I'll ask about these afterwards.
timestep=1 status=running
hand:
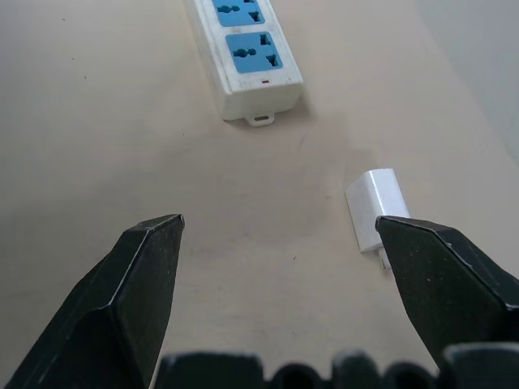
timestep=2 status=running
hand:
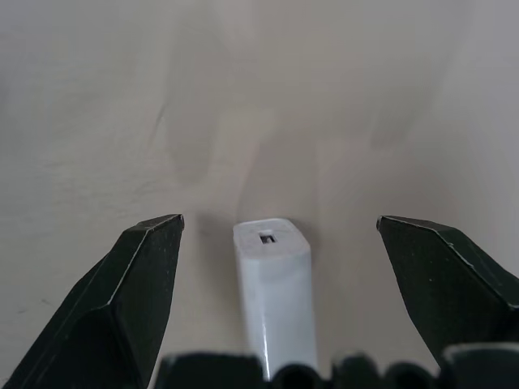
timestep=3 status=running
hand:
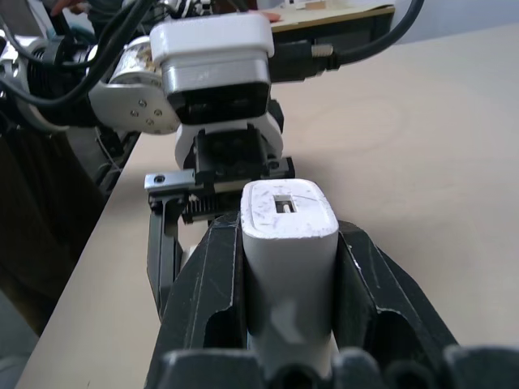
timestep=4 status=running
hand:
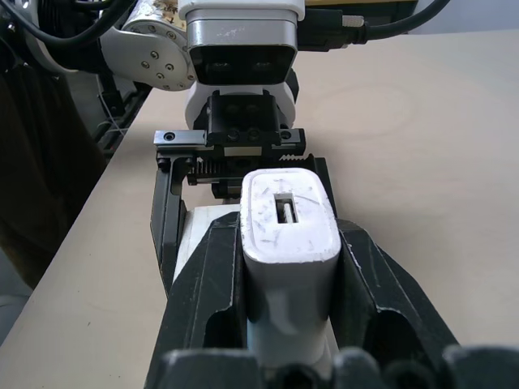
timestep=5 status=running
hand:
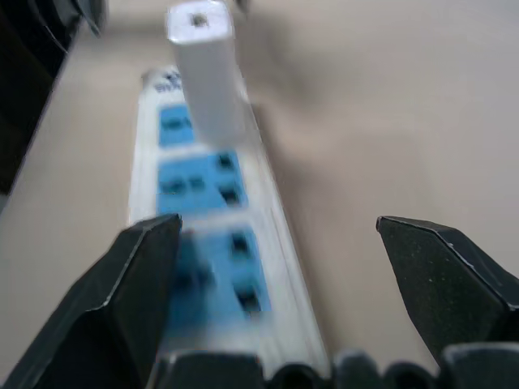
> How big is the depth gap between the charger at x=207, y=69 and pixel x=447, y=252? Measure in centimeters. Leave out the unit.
4.8
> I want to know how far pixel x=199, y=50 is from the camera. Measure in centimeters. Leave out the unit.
11.2
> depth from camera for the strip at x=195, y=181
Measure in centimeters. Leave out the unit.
11.5
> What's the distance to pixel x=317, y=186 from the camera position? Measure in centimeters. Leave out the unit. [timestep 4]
8.9
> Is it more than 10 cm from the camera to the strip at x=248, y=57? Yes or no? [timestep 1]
yes
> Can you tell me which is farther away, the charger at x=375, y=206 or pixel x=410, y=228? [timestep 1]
charger at x=375, y=206
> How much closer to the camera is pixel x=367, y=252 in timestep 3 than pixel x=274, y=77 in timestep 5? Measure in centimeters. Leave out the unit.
15.0
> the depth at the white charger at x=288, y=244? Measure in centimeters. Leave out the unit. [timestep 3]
6.8
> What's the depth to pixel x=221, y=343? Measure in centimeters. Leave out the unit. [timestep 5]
8.2
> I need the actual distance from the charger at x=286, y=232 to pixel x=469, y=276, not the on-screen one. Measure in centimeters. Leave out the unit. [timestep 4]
15.7
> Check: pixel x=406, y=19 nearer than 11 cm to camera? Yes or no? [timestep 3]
no
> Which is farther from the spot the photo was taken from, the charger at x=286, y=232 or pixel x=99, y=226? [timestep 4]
pixel x=99, y=226
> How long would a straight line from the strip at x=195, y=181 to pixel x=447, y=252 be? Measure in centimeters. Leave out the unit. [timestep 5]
8.0
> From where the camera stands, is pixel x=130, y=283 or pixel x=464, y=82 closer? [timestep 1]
pixel x=130, y=283
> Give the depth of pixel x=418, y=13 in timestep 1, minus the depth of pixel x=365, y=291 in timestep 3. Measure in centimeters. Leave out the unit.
27.6
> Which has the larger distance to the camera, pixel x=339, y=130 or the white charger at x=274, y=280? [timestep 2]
pixel x=339, y=130
